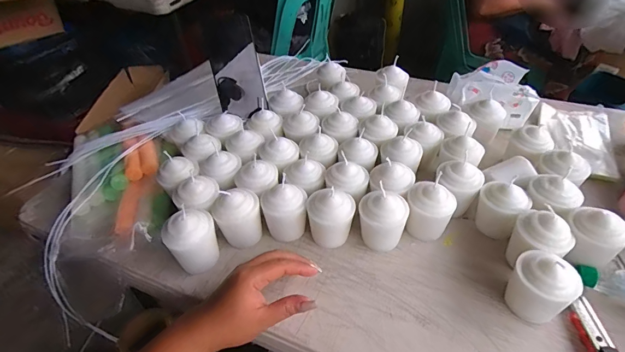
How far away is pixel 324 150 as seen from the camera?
517mm

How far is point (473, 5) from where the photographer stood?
4.228 ft

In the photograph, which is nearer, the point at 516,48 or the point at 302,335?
the point at 302,335

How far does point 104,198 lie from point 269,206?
0.864 ft

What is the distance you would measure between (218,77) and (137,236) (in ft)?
0.893

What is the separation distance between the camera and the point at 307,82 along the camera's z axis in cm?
76.0

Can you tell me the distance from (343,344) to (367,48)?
177.1cm

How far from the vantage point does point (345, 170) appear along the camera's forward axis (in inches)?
18.38

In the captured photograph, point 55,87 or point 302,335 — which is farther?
point 55,87

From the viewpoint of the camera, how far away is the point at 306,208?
0.445m

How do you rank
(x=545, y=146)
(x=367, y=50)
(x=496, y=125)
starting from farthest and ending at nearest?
1. (x=367, y=50)
2. (x=496, y=125)
3. (x=545, y=146)

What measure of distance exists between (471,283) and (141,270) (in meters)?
0.400

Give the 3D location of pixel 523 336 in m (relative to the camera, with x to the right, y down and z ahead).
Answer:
(0.215, 0.164, 0.368)

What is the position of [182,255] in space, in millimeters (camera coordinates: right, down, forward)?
(-147, 90, 406)

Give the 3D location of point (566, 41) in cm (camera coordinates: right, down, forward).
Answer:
(86.2, -45.5, 122.0)

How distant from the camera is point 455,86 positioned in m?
0.635

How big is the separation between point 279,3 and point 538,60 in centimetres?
94.3

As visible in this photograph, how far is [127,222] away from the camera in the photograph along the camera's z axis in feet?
1.590

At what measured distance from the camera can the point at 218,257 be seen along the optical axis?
1.489 feet

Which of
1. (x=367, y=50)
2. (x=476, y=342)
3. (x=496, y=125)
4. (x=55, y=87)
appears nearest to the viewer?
(x=476, y=342)

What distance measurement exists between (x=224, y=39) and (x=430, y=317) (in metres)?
0.498

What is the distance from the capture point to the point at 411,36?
2090mm

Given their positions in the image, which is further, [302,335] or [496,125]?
[496,125]
